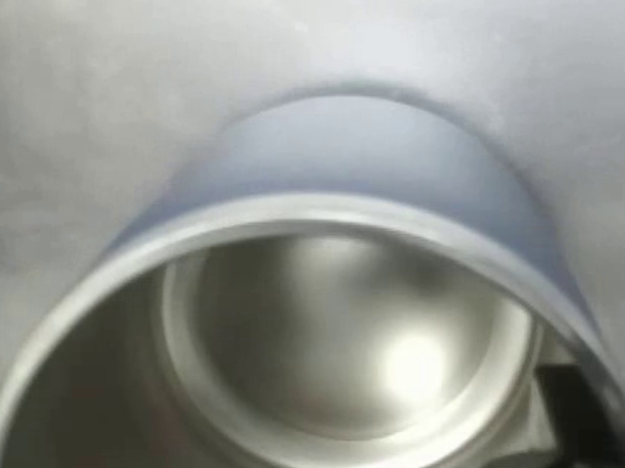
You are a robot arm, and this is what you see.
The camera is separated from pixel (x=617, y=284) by 9 in.
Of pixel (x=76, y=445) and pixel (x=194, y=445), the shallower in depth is pixel (x=76, y=445).
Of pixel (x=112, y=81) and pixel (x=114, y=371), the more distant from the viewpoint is pixel (x=112, y=81).
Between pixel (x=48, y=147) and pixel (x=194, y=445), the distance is 3 in.
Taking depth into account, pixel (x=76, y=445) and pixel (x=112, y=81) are 3 in apart.
